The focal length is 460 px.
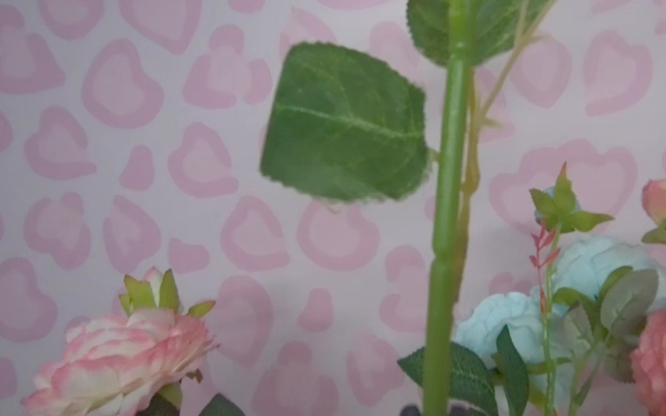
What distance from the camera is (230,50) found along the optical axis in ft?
1.346

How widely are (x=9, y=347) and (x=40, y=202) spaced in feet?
0.426

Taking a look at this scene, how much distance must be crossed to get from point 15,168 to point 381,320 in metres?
0.349

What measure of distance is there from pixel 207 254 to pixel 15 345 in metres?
0.200

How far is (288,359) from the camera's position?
0.431 meters

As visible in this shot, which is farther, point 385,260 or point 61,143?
point 61,143

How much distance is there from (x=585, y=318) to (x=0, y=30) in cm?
51.8

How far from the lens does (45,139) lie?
0.464 m

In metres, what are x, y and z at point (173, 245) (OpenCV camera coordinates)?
(-0.134, 0.029, 0.447)

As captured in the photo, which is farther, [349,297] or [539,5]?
[349,297]

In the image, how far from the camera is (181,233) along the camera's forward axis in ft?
1.454

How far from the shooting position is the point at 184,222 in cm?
44.1

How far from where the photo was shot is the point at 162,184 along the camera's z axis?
0.442 m

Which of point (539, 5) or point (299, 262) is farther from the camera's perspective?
point (299, 262)

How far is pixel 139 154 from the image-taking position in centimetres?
44.4

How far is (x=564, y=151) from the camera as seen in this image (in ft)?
1.120

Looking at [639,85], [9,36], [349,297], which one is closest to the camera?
[639,85]

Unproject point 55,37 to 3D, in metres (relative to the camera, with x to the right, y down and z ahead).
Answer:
(-0.233, -0.141, 0.449)

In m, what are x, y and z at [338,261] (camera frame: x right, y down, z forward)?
(0.009, 0.043, 0.408)

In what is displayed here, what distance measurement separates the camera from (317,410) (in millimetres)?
430

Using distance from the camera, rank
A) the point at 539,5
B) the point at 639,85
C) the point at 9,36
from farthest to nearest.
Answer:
the point at 9,36 → the point at 639,85 → the point at 539,5

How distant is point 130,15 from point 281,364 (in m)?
0.312

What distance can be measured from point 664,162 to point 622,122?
0.150ft
